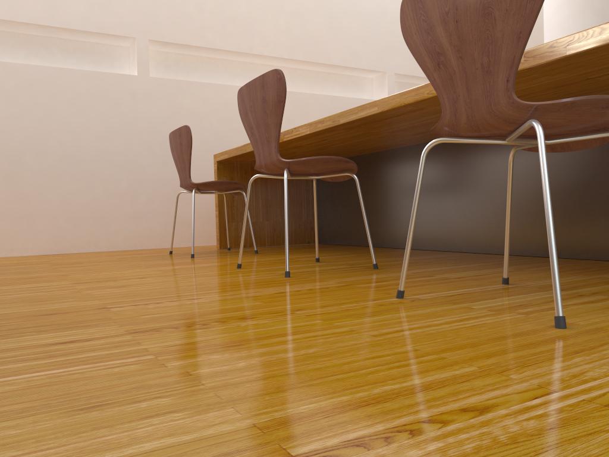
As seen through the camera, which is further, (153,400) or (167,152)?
(167,152)

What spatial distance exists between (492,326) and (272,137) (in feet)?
3.73

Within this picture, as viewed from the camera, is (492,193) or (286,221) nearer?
(286,221)

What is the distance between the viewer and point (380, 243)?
10.1 feet

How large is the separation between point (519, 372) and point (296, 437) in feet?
1.04

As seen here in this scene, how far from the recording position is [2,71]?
128 inches

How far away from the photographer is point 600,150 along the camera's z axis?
1928mm

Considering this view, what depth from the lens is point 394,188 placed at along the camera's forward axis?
2953 millimetres

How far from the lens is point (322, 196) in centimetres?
362

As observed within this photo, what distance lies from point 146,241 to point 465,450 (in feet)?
11.5

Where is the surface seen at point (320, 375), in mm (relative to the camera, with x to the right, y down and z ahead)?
(20, 182, 655)

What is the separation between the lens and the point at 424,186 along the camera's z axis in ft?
9.00

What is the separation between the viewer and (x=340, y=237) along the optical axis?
136 inches

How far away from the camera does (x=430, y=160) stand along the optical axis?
2698 mm

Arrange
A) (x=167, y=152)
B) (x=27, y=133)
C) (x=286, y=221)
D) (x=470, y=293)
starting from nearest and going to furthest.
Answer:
1. (x=470, y=293)
2. (x=286, y=221)
3. (x=27, y=133)
4. (x=167, y=152)

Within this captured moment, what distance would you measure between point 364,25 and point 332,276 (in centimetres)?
352

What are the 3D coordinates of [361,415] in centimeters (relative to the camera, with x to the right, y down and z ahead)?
(6, 18, 52)

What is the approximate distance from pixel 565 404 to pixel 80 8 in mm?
3788

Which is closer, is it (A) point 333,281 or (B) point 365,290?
(B) point 365,290

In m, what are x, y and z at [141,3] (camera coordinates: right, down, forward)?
(-1.13, -1.57, 3.67)

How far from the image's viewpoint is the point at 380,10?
4702 millimetres

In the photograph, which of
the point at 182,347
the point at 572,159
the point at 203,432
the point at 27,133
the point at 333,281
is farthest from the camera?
the point at 27,133

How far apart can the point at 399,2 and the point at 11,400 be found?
4924mm
